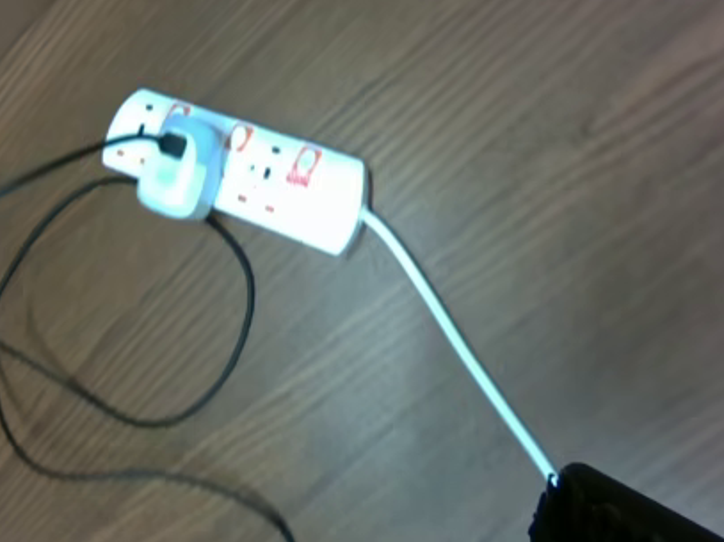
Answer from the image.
Prompt: 210 mm: is the surface at (132, 255) farther than that from the camera?
Options: No | Yes
Response: Yes

Prompt: Could you estimate how far the surface at (434, 379) is from the camera?
Options: 404 mm | 229 mm
Response: 404 mm

Prompt: From the camera, how far is the surface at (237, 539)?
Options: 421 mm | 209 mm
Response: 421 mm

Prompt: How far does the camera sit from the surface at (627, 302)?
Options: 388 mm | 104 mm | 201 mm | 54 mm
Response: 388 mm

Prompt: Camera distance of the surface at (166, 210)?
Options: 179 mm | 387 mm
Response: 387 mm

Prompt: Find the depth of the surface at (559, 16).
Options: 776 mm | 402 mm
Response: 402 mm

Prompt: Is the surface at (185, 63) less than 900 mm from the camera?
Options: No | Yes
Response: Yes

